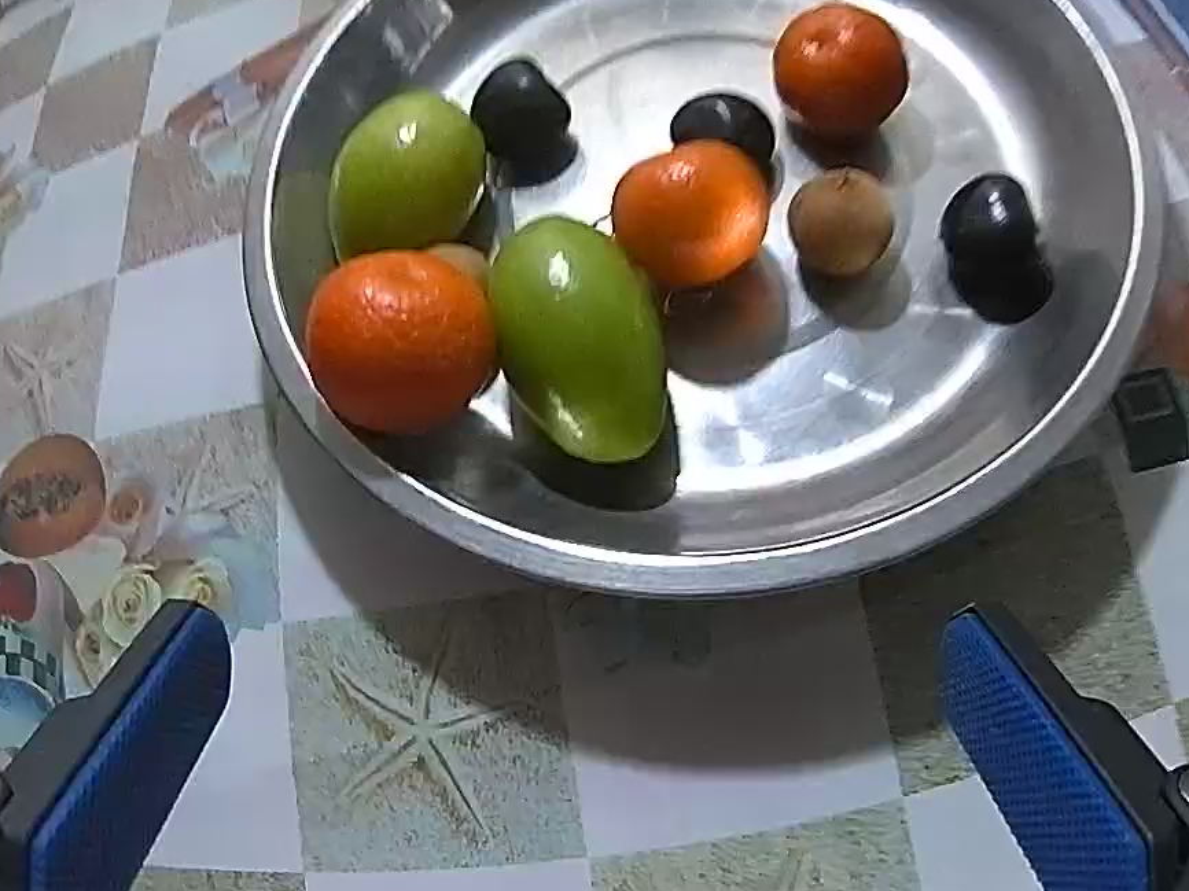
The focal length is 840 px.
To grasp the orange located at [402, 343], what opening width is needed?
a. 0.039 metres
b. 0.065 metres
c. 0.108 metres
a.
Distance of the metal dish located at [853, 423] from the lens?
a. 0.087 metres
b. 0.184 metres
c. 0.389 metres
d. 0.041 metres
b.
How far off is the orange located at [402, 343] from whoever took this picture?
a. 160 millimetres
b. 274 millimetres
a.
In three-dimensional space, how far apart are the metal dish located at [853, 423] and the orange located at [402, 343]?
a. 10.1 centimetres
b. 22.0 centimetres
a.
